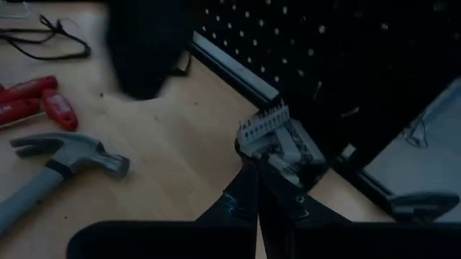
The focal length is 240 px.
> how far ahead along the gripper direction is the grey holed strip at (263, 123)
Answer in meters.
0.161 meters
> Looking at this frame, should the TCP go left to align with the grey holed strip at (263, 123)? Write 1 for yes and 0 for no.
0
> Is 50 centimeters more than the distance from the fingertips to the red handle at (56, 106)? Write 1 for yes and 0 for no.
1
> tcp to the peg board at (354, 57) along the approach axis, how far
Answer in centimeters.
20.9 centimeters
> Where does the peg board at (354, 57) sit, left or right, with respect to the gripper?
right
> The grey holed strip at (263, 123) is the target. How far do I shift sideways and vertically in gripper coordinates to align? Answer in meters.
0.025 meters right / 0.031 meters down
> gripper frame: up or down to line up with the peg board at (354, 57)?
up
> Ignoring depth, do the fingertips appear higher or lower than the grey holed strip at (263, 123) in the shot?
lower
